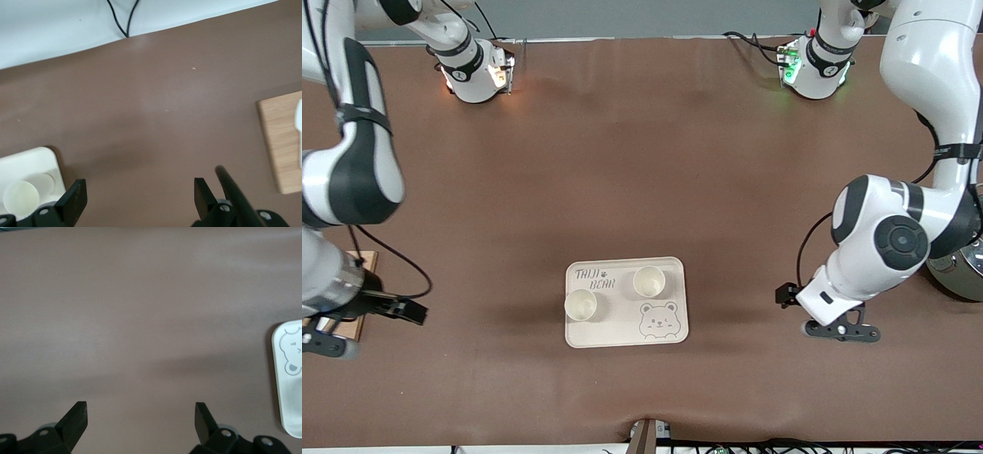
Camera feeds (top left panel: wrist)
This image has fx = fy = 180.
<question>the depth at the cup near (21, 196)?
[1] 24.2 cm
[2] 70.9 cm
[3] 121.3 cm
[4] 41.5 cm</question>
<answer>[4]</answer>
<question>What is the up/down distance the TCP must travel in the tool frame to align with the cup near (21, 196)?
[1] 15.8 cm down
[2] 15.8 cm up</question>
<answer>[1]</answer>
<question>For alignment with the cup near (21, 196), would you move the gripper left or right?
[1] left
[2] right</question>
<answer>[1]</answer>
